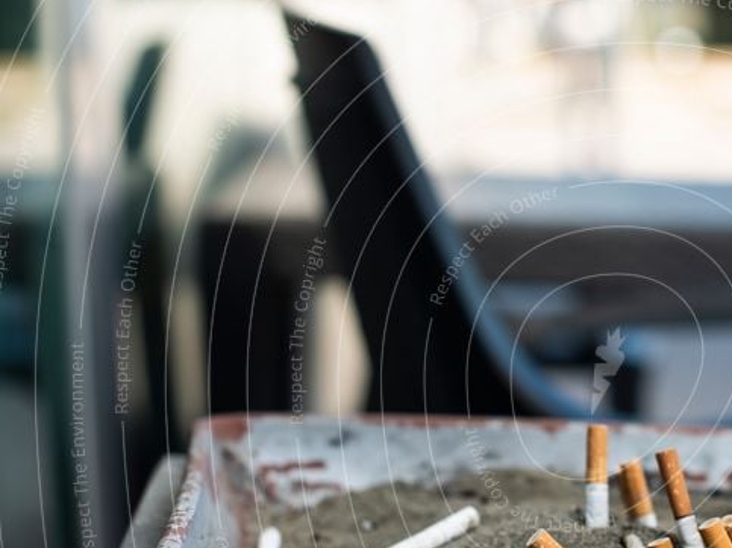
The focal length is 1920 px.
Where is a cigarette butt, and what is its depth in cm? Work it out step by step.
Location: (596, 479)
Opposite edges: (594, 426), (597, 527)
Size in pixels = √((597 - 594)² + (527 - 426)²) = 101 px
Real size ≈ 3.6 cm
Depth = focal length · real size / size in pixels = 1920 · 3.6 / 101 = 68.4 cm
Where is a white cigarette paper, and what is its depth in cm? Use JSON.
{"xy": [432, 536], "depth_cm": 65.8}
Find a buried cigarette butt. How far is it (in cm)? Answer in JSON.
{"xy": [681, 504], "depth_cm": 65.6}
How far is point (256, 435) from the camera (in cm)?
71.3
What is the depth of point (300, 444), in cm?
71.8
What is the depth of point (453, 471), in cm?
73.5
